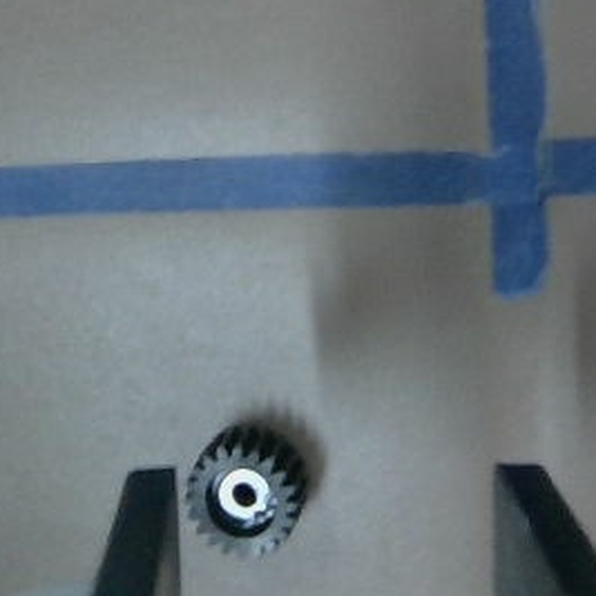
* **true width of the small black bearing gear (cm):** 2.2
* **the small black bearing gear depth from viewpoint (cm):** 19.4
